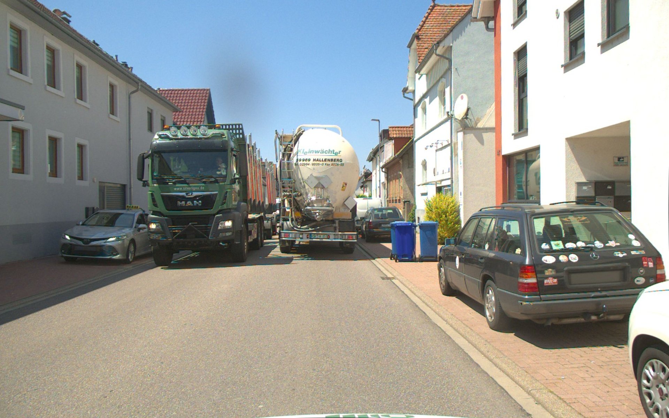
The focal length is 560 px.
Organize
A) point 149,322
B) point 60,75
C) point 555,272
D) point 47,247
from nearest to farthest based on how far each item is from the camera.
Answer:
point 555,272 → point 149,322 → point 47,247 → point 60,75

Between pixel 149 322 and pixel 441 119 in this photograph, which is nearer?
pixel 149 322

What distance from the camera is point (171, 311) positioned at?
8.22m

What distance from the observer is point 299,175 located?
53.5ft

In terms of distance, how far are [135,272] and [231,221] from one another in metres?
2.73

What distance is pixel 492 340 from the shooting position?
246 inches

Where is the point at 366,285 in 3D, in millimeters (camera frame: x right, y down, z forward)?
(525, 1484, 11032)

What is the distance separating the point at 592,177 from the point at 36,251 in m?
15.0

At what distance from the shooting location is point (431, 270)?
13.2 meters

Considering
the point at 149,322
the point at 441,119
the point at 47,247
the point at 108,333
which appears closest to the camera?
the point at 108,333

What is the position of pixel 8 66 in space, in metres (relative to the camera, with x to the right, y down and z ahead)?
(-8.87, -3.55, 15.05)

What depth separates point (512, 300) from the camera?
6.12m

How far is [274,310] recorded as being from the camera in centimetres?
818

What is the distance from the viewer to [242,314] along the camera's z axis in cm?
788

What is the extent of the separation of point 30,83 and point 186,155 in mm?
4675

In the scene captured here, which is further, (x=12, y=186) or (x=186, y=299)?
(x=12, y=186)

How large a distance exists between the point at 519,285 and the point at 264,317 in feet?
11.4

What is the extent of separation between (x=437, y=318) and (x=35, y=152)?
13.7m

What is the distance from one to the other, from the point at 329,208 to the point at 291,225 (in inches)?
50.7

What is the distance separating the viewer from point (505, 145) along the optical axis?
53.5 feet

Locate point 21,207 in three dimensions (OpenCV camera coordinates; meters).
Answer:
(-8.83, 0.04, 15.60)

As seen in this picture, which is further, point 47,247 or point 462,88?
point 462,88

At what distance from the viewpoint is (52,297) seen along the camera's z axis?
1039 cm
